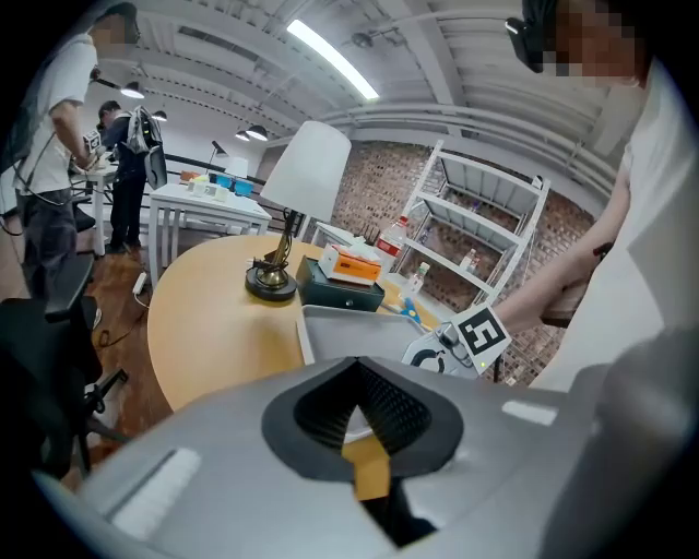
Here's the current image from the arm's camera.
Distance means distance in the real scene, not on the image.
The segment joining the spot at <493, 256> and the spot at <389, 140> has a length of 2250mm.
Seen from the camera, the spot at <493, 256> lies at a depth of 1396mm.
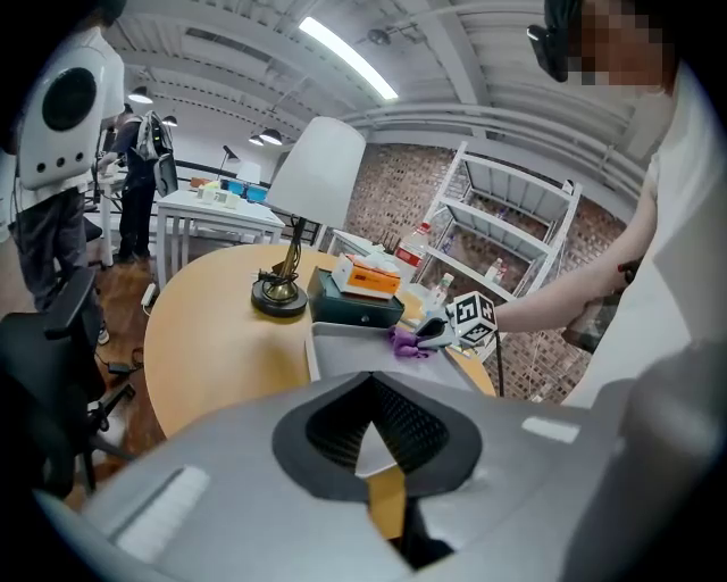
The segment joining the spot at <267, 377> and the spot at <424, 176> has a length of 2550mm.
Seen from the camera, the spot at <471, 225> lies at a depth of 1478mm.
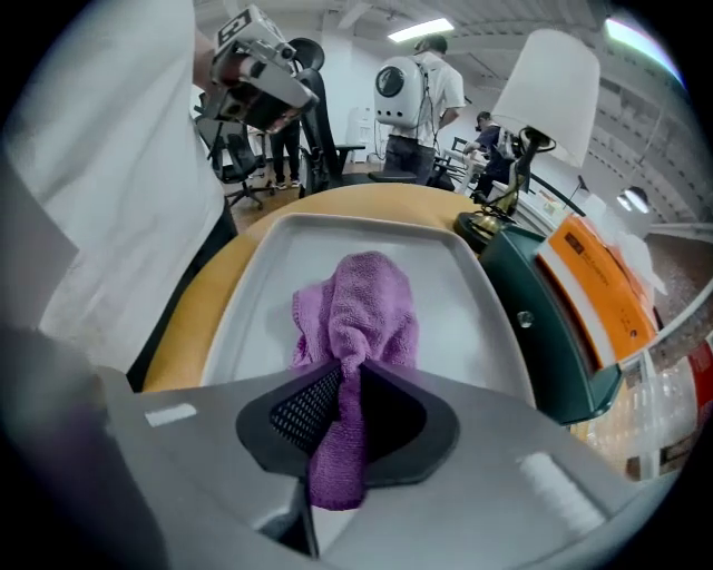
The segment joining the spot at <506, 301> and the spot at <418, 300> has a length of 135mm.
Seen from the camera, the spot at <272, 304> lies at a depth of 158mm.
